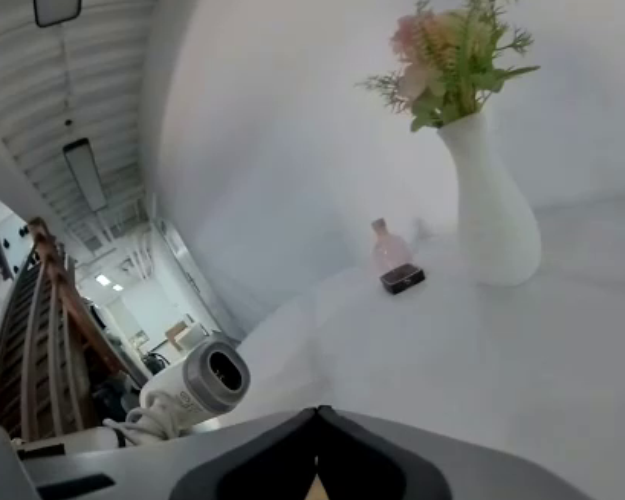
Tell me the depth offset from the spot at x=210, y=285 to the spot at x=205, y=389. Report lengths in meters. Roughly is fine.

approx. -2.27 metres

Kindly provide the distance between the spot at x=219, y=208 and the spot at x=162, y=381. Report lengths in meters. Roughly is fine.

approx. 1.35 metres

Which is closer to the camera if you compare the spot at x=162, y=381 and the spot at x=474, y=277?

the spot at x=162, y=381

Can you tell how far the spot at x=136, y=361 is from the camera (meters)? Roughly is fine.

approx. 2.06 metres

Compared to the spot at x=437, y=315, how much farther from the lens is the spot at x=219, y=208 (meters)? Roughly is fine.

approx. 1.14 metres

